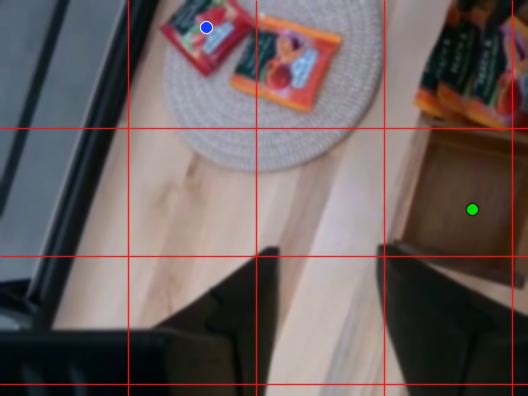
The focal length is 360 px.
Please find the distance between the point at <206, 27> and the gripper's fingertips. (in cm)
27.9
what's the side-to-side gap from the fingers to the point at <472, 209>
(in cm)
right 10.9
